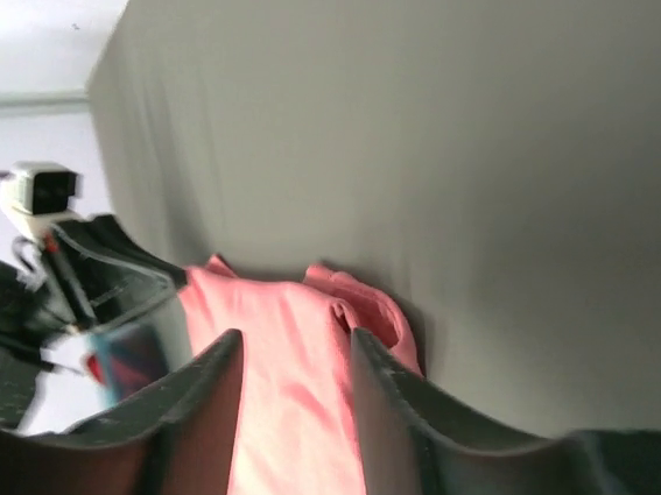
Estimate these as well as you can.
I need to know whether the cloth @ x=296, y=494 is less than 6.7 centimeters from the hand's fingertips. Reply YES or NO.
NO
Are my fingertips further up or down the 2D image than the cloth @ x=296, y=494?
up
